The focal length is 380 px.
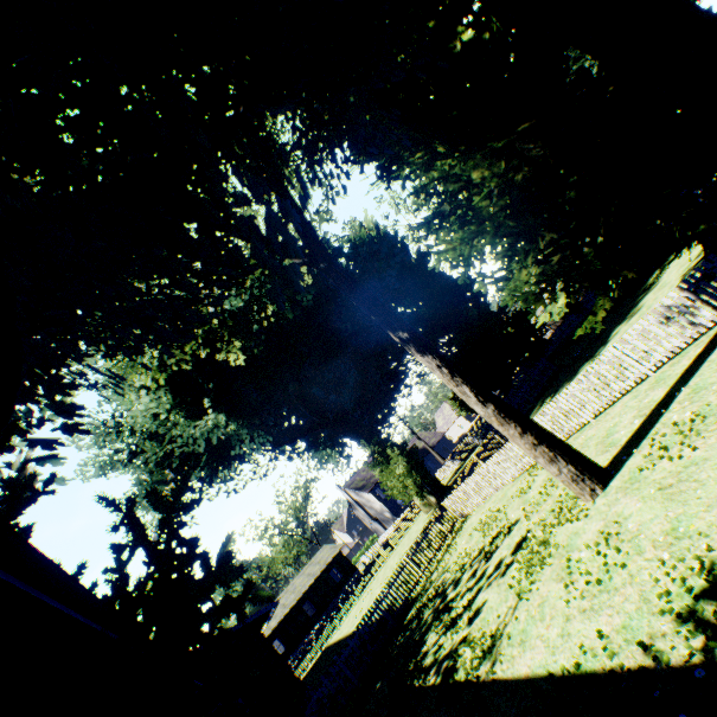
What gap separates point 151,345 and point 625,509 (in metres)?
8.74

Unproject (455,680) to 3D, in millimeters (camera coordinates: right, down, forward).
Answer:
(2077, 6885, 8245)

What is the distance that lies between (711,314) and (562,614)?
8050 millimetres

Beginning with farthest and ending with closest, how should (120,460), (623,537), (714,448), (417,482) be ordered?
(120,460) > (417,482) > (623,537) > (714,448)

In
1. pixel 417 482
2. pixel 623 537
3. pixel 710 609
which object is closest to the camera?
pixel 710 609

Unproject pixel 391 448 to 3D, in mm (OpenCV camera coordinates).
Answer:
(2270, 6147, 26111)

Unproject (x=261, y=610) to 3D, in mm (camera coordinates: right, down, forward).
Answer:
(-4503, 11673, 17755)

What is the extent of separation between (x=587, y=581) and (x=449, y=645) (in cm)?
517

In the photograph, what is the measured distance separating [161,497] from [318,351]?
1065 inches

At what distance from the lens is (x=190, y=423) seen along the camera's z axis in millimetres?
28767

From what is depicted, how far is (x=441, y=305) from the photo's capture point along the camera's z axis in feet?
122

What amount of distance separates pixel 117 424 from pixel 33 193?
1634 inches

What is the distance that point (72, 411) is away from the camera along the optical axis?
18.0 feet

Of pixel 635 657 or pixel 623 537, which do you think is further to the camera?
pixel 623 537

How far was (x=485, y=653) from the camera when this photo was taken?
802cm

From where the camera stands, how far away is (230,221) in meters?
5.50

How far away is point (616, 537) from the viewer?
6760mm

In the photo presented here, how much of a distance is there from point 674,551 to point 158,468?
39.2 metres

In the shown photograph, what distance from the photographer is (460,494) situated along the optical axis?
19.0m

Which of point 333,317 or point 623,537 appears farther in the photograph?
point 333,317

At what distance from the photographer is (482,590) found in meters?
10.6

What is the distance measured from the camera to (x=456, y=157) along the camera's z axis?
11801mm
